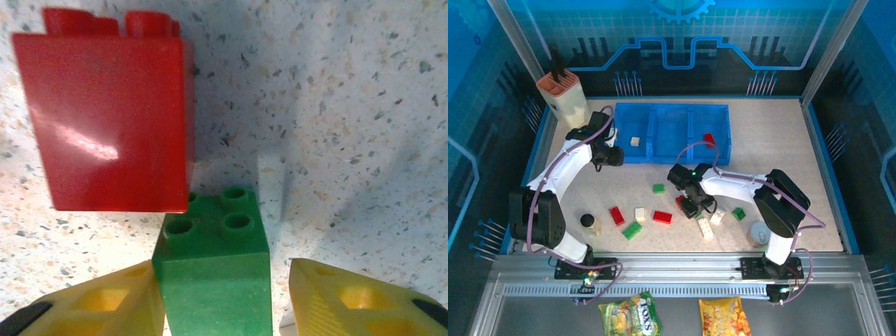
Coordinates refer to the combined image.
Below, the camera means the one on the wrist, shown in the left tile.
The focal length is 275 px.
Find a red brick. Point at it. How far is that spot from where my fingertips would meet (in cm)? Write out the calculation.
Where the fingertips would meet: pixel (229, 272), depth ≈ 9.3 cm
Red brick: pixel (112, 119), depth ≈ 5.6 cm
Forward = object depth - fingertip depth = 5.6 - 9.3 = -3.7 cm
Right of the fingertips ≈ -2.5 cm
Down from the fingertips ≈ -4.5 cm
Distance = √(forward² + right² + down²) = √((-3.7)² + (-2.5)² + (-4.5)²) = 6.3 cm
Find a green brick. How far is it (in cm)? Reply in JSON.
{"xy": [213, 273], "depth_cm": 7.6}
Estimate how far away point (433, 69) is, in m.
0.08
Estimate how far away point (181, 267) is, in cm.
7.5
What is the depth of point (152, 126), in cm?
5.7
